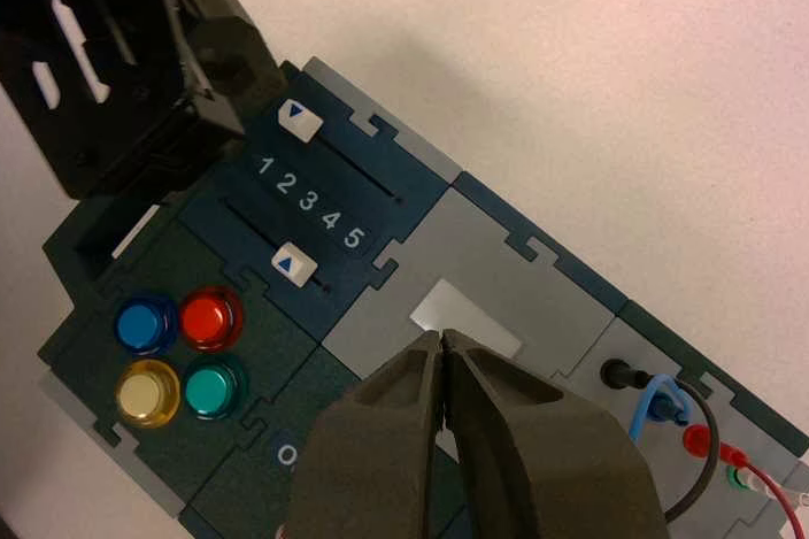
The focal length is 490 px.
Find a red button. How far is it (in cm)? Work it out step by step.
Position in the image: (212, 306)
Edge pixels: (211, 289), (211, 351)
Size in the image = 351 - 289 = 62 px
Real size: about 3.0 cm
Distance = focal length * real size / size in the image = 490 * 3.0 / 62 = 23.7 cm
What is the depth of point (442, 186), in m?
0.24
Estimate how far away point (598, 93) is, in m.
0.32
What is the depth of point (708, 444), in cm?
21.3
